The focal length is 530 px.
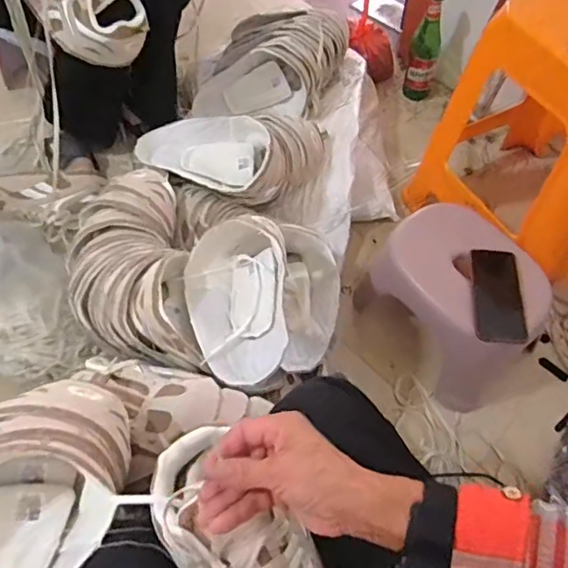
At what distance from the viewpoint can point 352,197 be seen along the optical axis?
1.09 m

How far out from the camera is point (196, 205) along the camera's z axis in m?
0.96

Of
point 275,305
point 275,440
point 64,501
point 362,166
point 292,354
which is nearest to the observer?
point 275,440

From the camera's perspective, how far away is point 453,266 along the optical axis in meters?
0.85

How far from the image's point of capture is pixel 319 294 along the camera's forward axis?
84.5 centimetres

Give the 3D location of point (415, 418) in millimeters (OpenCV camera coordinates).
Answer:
(229, 226, 919)

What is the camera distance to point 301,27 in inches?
42.88

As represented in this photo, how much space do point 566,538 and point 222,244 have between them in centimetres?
60.2

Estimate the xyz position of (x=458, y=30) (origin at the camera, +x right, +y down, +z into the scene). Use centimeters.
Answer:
(45.5, -66.1, 126.8)

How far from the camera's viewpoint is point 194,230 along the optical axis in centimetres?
95.8

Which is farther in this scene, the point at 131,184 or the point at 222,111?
the point at 222,111

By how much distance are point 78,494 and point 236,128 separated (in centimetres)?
67.5

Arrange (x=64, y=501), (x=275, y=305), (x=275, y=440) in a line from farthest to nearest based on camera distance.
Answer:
1. (x=275, y=305)
2. (x=64, y=501)
3. (x=275, y=440)

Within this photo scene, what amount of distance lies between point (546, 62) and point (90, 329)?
2.504 ft

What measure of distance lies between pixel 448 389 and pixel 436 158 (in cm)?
44.5

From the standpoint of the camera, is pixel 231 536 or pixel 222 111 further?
pixel 222 111

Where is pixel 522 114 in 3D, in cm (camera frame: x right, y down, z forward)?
(57.2, -40.7, 117.5)

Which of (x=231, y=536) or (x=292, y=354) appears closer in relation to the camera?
(x=231, y=536)

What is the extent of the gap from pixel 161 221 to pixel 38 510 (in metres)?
0.47

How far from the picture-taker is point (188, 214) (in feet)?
3.15

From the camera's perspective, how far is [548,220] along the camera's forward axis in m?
0.83

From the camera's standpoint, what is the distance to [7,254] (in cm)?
99.3

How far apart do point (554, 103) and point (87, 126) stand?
3.230 ft
